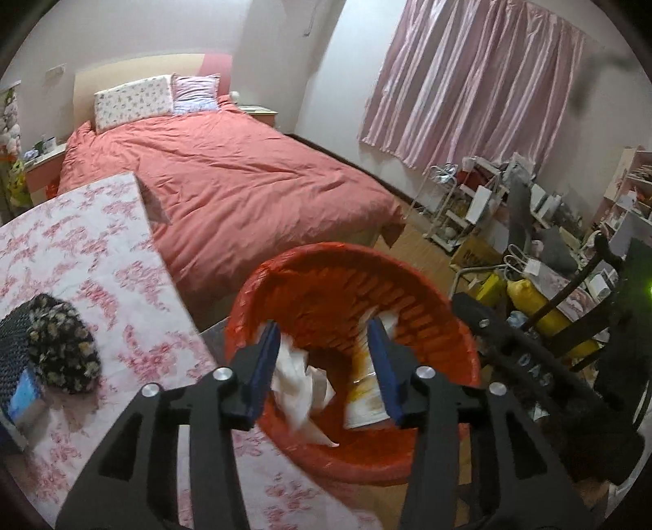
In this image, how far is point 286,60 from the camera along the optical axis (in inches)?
78.35

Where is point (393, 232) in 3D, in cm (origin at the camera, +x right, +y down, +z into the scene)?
(36.2, -17.8, 127.0)

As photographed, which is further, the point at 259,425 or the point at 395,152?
the point at 395,152

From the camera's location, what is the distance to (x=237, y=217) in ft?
2.271

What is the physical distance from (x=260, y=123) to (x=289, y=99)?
4.146ft

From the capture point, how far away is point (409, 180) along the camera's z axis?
7.240ft

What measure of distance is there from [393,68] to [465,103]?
769mm

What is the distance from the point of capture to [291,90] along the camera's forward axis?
2338 millimetres

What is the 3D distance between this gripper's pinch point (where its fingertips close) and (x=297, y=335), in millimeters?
264

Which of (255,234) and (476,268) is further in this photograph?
(476,268)

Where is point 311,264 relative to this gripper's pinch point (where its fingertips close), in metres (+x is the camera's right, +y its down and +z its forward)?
(-0.015, -0.037, 0.169)

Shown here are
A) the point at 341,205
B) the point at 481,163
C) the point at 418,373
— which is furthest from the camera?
the point at 481,163

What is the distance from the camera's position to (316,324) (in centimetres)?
38.2

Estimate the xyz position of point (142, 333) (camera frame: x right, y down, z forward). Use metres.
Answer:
(-0.145, 0.053, 0.156)

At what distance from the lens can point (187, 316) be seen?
0.606 ft

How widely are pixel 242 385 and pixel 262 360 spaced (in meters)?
0.015

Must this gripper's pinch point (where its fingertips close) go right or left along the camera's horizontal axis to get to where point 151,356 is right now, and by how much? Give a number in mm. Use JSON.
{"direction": "left", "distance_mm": 130}

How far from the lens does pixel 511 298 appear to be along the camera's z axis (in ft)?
2.750

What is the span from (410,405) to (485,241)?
1.876m

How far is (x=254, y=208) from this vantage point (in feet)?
2.441

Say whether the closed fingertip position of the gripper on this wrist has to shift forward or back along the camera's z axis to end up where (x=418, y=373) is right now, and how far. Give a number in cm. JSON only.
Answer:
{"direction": "back", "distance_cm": 6.0}

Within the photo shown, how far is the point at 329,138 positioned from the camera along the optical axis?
101.35 inches

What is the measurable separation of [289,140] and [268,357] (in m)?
1.546

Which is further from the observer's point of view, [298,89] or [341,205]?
[298,89]

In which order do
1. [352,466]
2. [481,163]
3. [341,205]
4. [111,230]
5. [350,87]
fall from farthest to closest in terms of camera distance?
[350,87] → [481,163] → [341,205] → [111,230] → [352,466]

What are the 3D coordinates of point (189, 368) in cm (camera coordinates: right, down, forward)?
(-9.8, 7.4, 15.2)

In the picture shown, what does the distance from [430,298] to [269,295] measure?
7.87 inches
